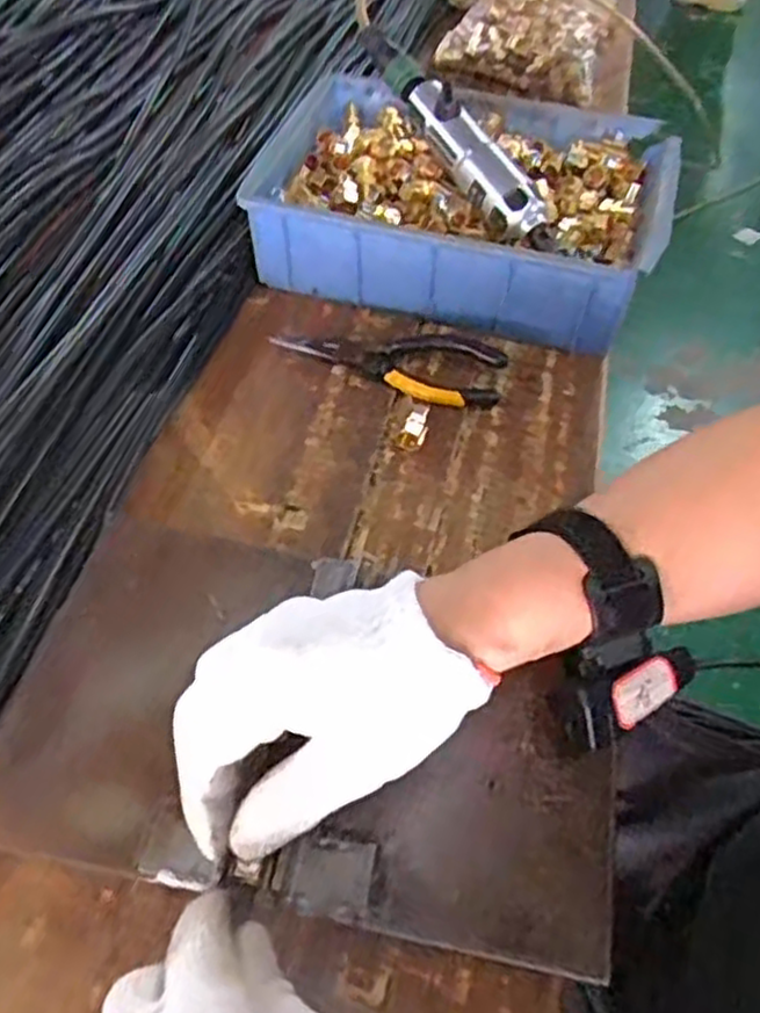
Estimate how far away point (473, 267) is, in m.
0.605
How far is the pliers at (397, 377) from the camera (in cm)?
58.0
